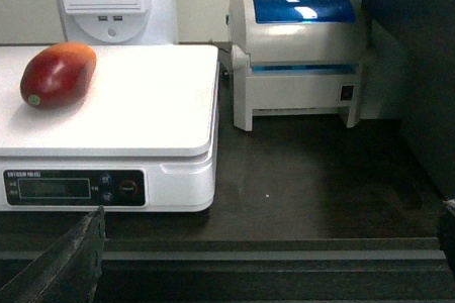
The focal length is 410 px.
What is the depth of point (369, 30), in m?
0.499
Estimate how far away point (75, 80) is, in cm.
41.1
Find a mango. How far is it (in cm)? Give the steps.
Pixel: (58, 76)
Edge pixels: (22, 75), (93, 75)
Size in the image = 93 − 22 = 71 px
True size ≈ 6.8 cm
Depth = focal length × true size ÷ size in the image = 410 × 6.8 ÷ 71 = 39.3 cm
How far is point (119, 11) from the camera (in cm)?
62.3
